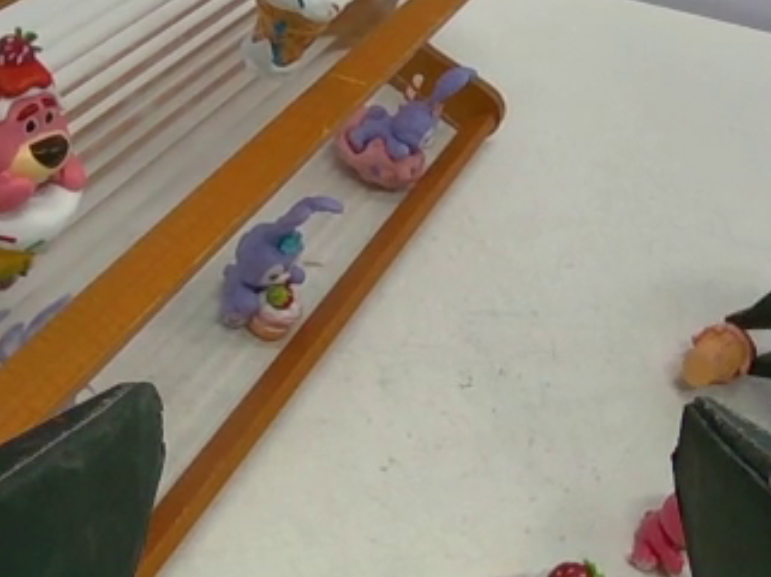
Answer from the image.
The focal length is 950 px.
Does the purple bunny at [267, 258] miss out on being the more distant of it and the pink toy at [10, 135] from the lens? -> no
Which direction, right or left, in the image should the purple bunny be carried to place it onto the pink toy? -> left
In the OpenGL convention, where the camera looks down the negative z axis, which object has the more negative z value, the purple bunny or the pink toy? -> the purple bunny
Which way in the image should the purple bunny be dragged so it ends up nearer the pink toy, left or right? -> left
